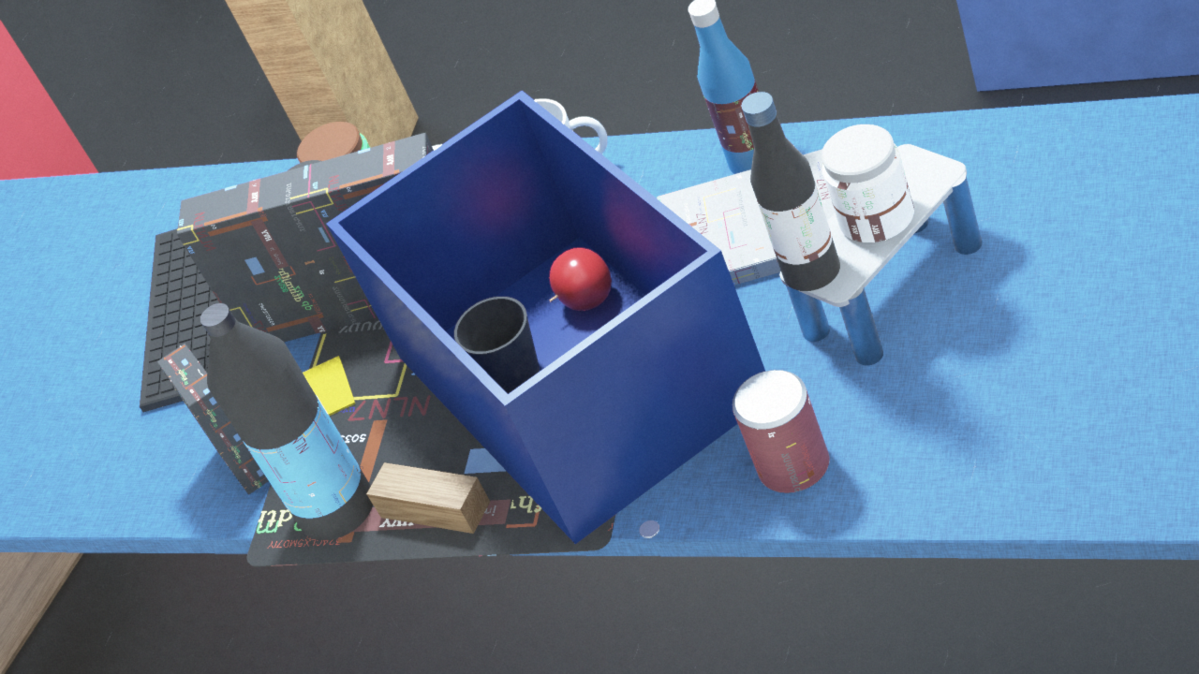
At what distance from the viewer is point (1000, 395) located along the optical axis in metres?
2.077

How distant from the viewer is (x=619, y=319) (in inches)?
78.32

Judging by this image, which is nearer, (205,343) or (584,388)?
(584,388)

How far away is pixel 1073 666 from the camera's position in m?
2.686

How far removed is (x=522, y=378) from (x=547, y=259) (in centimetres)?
19.9

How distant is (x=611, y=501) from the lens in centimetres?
210.7

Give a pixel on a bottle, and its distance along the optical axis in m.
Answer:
(789, 200), 2.019 m

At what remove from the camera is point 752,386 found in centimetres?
203.4

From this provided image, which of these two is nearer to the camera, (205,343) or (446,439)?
(446,439)

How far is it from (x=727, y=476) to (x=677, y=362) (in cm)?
13.8

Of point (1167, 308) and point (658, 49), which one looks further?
point (658, 49)

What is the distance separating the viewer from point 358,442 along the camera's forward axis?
230.2cm

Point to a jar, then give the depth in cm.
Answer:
(866, 183), 206.5 cm

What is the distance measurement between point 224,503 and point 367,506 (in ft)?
0.613

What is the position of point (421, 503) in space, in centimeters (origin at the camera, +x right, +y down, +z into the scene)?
(-18.3, 17.2, 215.4)

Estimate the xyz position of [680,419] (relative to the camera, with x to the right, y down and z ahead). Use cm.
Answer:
(8.2, 8.4, 210.2)

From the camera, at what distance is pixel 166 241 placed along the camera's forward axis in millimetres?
2625

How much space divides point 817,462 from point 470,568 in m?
1.146

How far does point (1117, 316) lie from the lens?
2100mm
